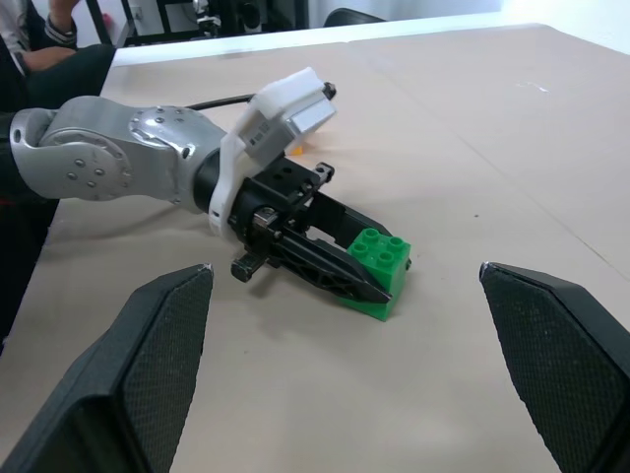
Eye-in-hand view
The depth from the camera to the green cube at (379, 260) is 21.4 cm.
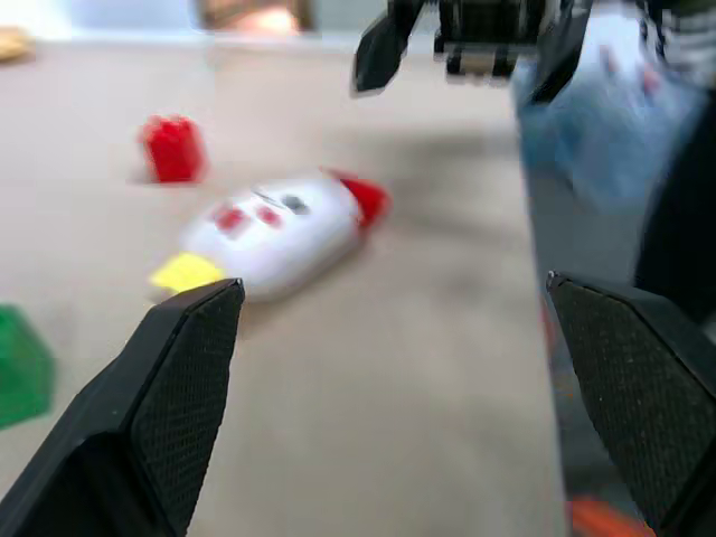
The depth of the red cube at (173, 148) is 30.7 cm.
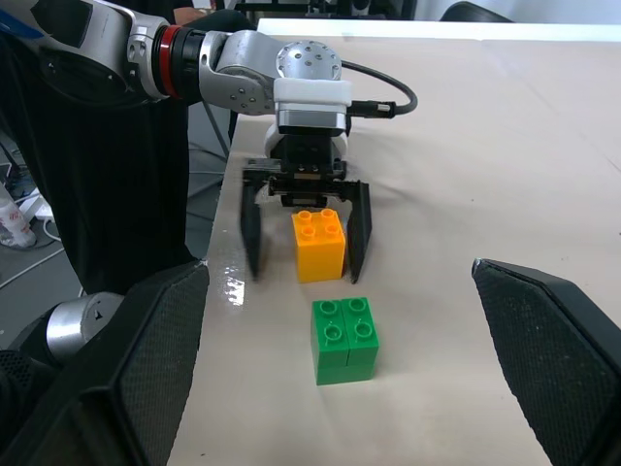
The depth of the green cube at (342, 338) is 19.2 cm.
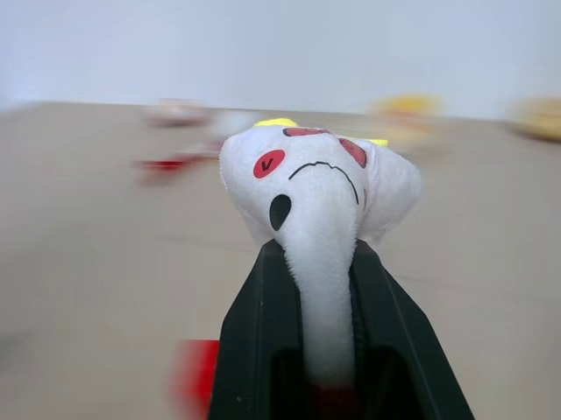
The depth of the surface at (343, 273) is 6.8 cm.
